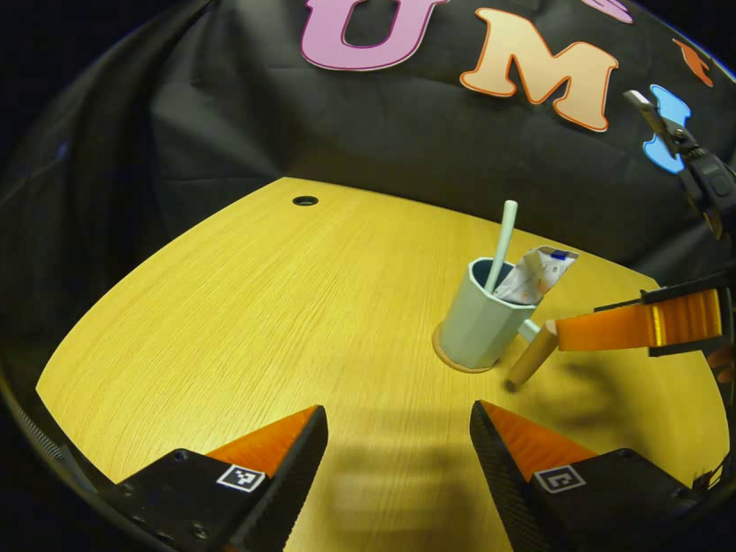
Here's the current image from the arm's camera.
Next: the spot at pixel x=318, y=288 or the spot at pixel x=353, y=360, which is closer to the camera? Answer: The spot at pixel x=353, y=360.
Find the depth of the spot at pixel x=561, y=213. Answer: Around 0.556 meters.
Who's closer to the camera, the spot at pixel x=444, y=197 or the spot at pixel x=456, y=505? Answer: The spot at pixel x=456, y=505.
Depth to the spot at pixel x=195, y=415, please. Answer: Around 0.183 meters.
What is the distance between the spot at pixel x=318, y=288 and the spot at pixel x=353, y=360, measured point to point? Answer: Around 0.119 meters.
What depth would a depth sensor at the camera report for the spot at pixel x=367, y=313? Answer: Around 0.314 meters.
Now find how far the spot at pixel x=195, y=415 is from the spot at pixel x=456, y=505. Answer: Around 0.228 meters.
